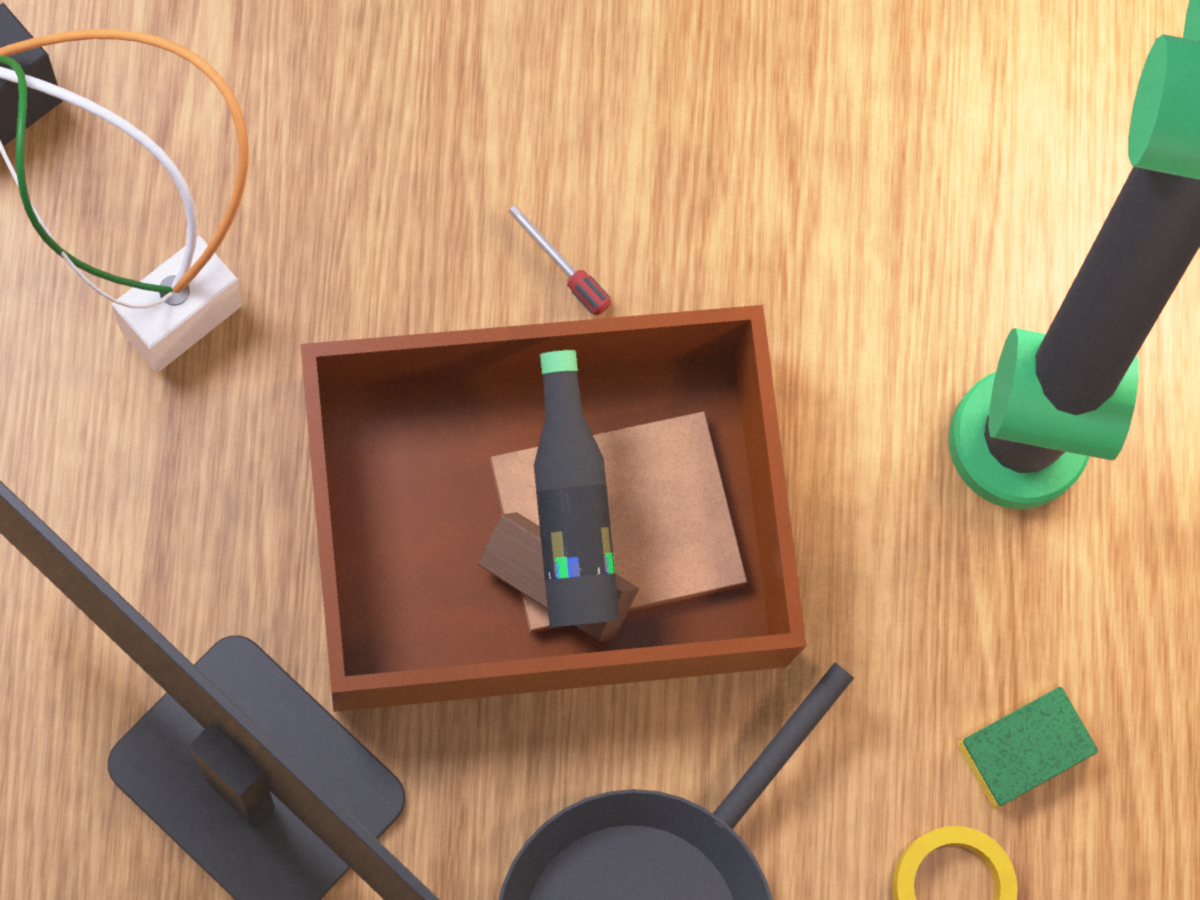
* **the screwdriver at (576, 279) depth estimate:** 2.51 m
* **camera range to the sponge at (1027, 747):** 2.44 m
* **camera-to-bottle at (572, 505) distance:** 2.34 m
* **the point at (42, 200) range from camera:** 2.51 m
* **range the bottle at (572, 505) to the screwdriver at (576, 279):** 0.27 m
* **camera range to the point at (1126, 416):** 2.32 m
